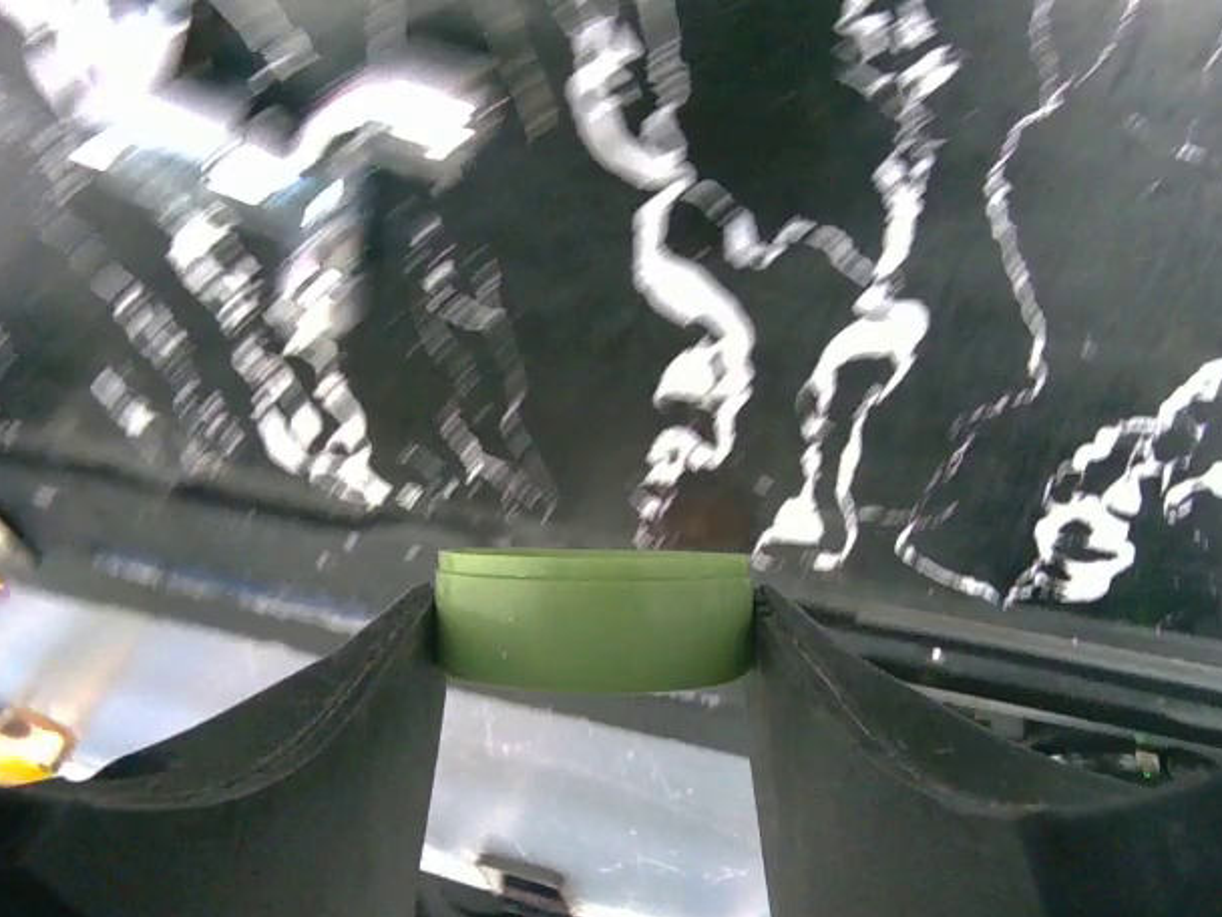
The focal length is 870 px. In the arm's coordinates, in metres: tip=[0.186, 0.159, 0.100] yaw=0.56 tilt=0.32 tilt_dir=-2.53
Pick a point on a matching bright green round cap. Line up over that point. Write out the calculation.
Matching bright green round cap: pixel (595, 622)
Spot straight below the gripper: (711, 292)
Gap right in the image ≈ 0.006 m (as if seen from straight overhead; perspective puts the point's pixel left of the landing spot)
Gap up in the image ≈ 0.027 m (as if seen from straight overhead; perspective puts the point's pixel below the landing spot)
Image right, in the arm's axes = (cos(yaw), sin(yaw)) = (cos(0.56), sin(0.56)) = (0.847, 0.531)
Image up, in the arm's axes = (-sin(yaw), cos(yaw)) = (-0.531, 0.847)
Move = gap right × image right + gap up × image up = 0.006 × (0.847, 0.531) + 0.027 × (-0.531, 0.847) = (-0.009, 0.026) m
Target = tip + move = (0.186, 0.159) + (-0.009, 0.026) = (0.177, 0.185) m
Length of the move = √((-0.009)² + 0.026²) = 0.028 m
Lined up to begin with (within 0.02 m)? 0.028 ≥ 0.02, so no
